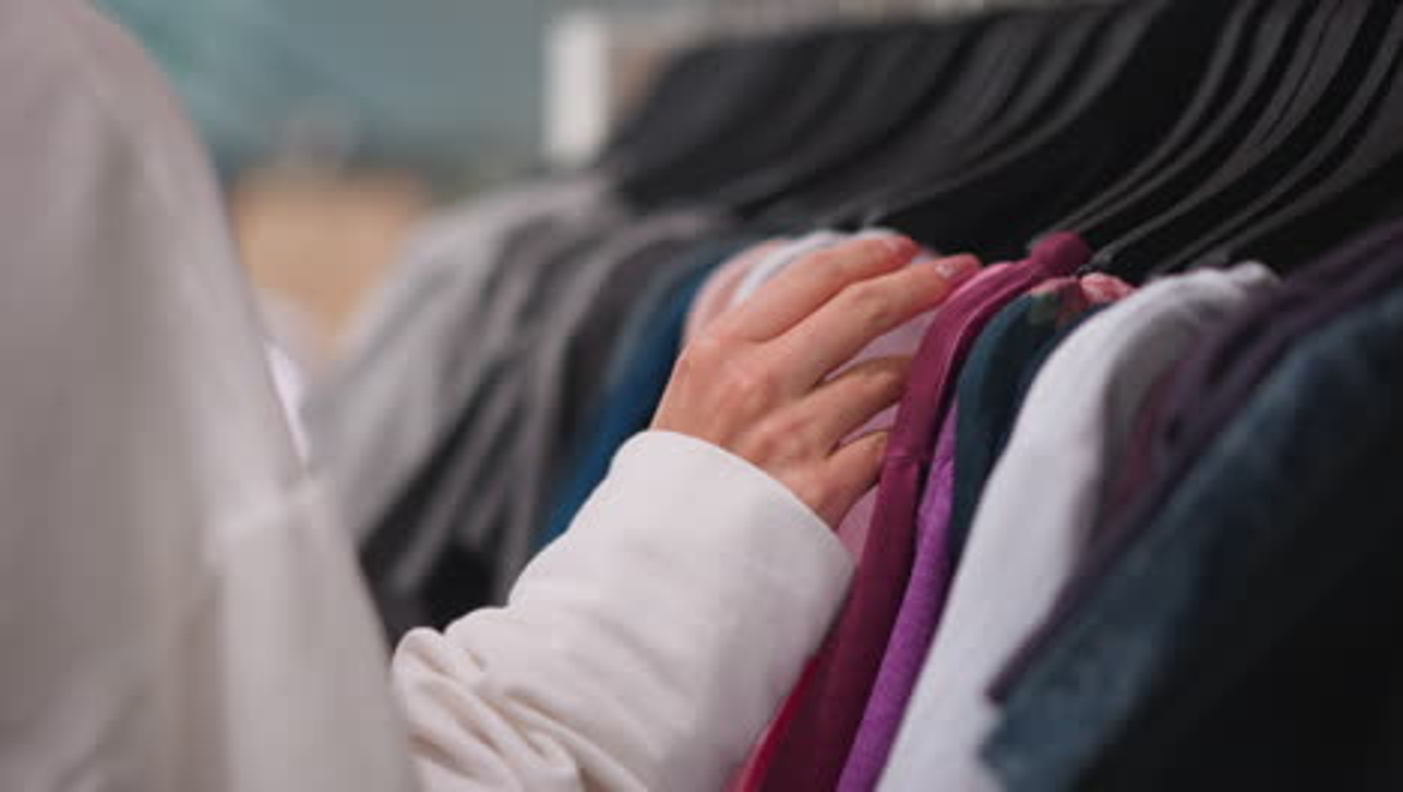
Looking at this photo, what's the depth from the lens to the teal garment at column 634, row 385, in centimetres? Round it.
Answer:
It's roughly 130 cm from the lens.
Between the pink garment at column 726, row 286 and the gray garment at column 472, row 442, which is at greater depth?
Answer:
My answer is the gray garment.
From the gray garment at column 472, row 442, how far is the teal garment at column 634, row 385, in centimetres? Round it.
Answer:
About 23 cm apart.
